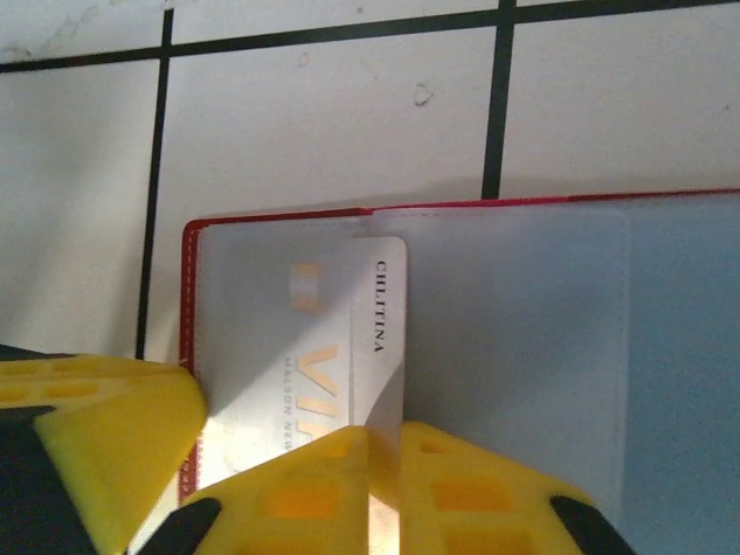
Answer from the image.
The depth at the holder seen at (x=524, y=324) is 0.098 metres.
The direct distance between the holder seen at (x=524, y=324) and the card seen at (x=337, y=335) works out to 0.042 metres.
The card seen at (x=337, y=335) has a depth from the camera of 0.107 metres.
The camera is separated from the spot at (x=562, y=338) by 0.095 metres.
